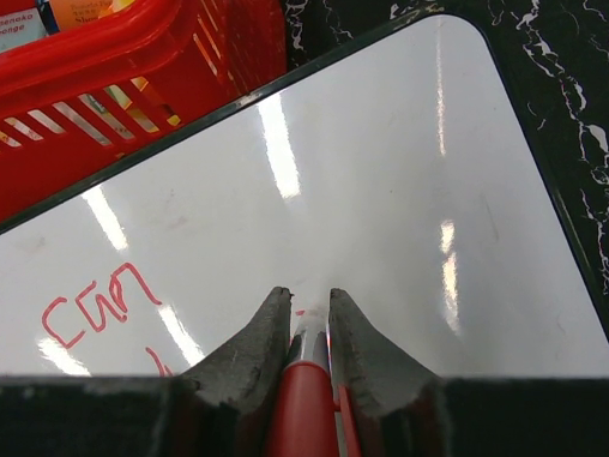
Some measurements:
<question>Distance of pixel (356, 289) from the lens in centimeters?</question>
<answer>Pixel (356, 289) sits about 21 cm away.</answer>
<question>From this vantage point, how far off is the red marker near (307, 436) in centimeters?</question>
<answer>That's 7 cm.</answer>
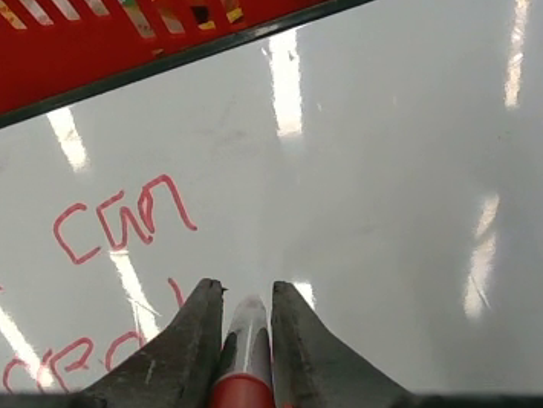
<question>Distance of pixel (167, 46) from the lens in centimeters?</question>
<answer>Pixel (167, 46) sits about 29 cm away.</answer>
<question>From this vantage point, how far off is pixel (89, 5) in centimeters?</question>
<answer>That's 27 cm.</answer>
